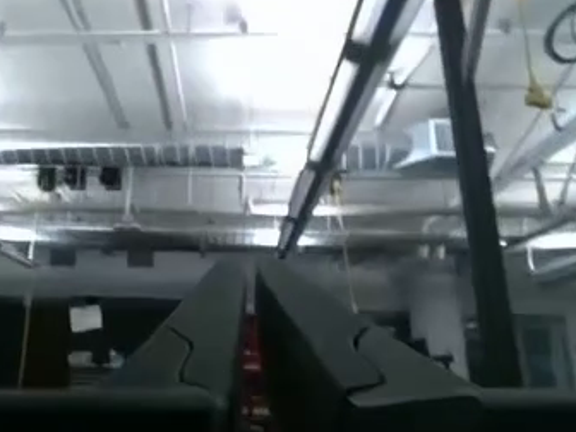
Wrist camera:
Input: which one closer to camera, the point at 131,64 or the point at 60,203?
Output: point at 131,64
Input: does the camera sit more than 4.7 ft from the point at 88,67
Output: yes
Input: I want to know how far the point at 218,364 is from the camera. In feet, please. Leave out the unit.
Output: 0.2
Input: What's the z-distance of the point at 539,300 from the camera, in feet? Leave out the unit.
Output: 14.3
